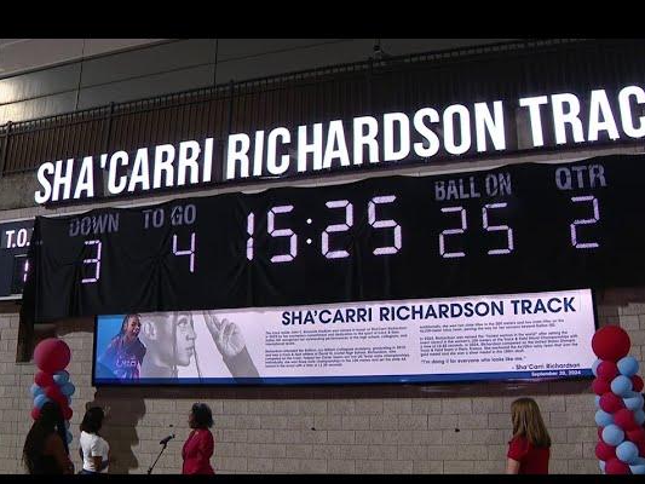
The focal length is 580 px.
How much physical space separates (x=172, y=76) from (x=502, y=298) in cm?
800

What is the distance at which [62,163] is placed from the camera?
385 inches

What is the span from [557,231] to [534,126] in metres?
1.63

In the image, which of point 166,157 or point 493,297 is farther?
point 166,157

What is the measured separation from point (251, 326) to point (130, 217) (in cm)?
254

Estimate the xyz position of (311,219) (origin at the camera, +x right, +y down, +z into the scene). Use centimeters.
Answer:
(-14, -29, 751)

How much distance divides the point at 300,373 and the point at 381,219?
7.33ft

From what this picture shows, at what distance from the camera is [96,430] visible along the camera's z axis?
645 cm

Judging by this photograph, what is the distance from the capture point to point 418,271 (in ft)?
22.9

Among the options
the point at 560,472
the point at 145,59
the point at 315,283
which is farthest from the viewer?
the point at 145,59

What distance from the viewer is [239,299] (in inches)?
304

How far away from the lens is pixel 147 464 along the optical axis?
8.15 metres

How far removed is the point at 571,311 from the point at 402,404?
2329 millimetres

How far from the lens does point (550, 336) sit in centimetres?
662

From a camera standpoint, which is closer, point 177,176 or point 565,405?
point 565,405

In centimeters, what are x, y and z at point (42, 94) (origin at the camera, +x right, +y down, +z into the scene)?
(-588, -309, 1252)

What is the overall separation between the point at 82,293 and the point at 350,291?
161 inches

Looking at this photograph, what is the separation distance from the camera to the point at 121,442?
8.37 m

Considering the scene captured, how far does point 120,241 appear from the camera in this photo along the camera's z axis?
8554 millimetres

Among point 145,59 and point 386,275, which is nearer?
point 386,275

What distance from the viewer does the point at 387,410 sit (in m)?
7.22

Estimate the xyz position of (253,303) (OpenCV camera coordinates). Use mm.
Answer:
(-906, 806, 7653)

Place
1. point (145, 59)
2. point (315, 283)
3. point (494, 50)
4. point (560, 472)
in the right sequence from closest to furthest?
point (560, 472)
point (315, 283)
point (494, 50)
point (145, 59)
